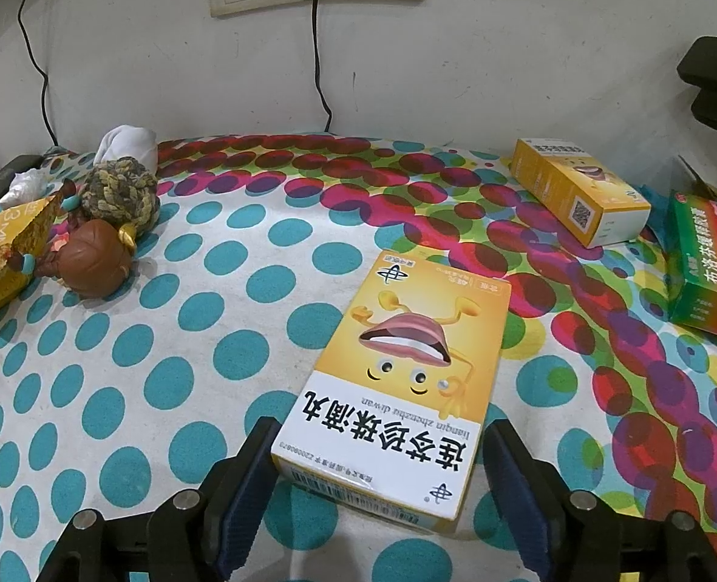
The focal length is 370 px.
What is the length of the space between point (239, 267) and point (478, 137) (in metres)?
0.203

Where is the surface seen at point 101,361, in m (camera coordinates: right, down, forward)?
(-0.124, 0.030, 0.146)

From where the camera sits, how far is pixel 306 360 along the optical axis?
142 mm

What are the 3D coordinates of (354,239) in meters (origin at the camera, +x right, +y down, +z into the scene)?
(-0.002, -0.027, 0.193)

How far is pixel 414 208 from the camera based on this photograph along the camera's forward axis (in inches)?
8.27

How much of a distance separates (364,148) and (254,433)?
229 mm

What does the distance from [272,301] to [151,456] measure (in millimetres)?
85

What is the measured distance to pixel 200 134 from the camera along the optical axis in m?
0.323

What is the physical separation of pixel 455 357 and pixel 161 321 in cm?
13.4

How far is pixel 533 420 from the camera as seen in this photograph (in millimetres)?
117

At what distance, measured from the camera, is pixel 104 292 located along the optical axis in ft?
0.551

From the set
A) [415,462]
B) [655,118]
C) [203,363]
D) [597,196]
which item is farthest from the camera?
[655,118]

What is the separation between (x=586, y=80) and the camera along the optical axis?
0.202 meters

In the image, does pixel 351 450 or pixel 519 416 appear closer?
pixel 351 450

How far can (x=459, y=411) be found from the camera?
9.5 cm

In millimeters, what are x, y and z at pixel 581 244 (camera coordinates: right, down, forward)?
(127, -30, 188)

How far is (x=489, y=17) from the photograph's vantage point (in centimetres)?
19.6

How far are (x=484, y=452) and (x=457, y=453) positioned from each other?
21mm

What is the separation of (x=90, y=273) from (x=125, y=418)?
0.080 metres

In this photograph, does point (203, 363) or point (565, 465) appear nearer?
point (565, 465)

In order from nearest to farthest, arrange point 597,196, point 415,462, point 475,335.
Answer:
point 415,462 < point 475,335 < point 597,196

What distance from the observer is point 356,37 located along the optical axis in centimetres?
23.2
